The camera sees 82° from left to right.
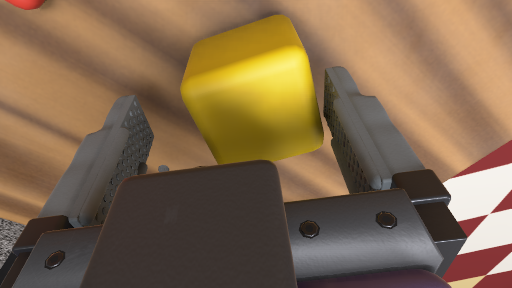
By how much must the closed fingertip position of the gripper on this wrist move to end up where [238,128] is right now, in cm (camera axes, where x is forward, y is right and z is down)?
(-1.6, 0.3, 1.4)

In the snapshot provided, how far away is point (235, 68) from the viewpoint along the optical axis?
0.126m

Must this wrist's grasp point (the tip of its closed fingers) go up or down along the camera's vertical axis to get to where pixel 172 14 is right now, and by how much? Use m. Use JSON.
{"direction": "up", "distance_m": 0.051}

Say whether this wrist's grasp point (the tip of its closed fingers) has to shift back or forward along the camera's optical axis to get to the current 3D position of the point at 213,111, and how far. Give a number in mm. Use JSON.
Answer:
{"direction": "back", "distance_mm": 22}

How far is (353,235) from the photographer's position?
0.066 meters

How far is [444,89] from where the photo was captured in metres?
0.203

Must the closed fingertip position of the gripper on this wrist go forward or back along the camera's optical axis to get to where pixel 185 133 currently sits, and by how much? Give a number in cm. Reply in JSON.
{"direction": "forward", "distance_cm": 5.8}

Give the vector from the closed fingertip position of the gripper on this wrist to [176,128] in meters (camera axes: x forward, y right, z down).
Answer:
(0.055, -0.045, 0.010)

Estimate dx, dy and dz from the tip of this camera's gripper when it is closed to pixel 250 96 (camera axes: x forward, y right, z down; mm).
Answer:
(-26, 9, 0)

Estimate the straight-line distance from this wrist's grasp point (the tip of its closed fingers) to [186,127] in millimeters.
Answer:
68

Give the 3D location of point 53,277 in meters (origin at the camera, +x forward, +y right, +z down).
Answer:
(0.067, -0.046, 0.030)

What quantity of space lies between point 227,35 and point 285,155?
7.1cm

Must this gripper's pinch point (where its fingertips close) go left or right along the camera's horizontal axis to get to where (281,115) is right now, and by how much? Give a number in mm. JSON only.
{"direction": "right", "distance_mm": 24}

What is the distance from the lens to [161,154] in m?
0.226

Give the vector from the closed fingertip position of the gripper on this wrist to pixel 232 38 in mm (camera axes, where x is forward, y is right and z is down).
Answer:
(-5, 0, -33)

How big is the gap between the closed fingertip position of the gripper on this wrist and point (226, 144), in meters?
0.024

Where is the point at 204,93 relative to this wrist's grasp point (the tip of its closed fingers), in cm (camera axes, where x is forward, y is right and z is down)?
(-2.8, -1.1, -0.1)

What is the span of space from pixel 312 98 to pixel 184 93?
58 mm

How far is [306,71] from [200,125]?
0.055 metres

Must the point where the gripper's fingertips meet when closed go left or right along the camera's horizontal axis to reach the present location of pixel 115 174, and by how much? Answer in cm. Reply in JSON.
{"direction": "left", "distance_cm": 4.5}
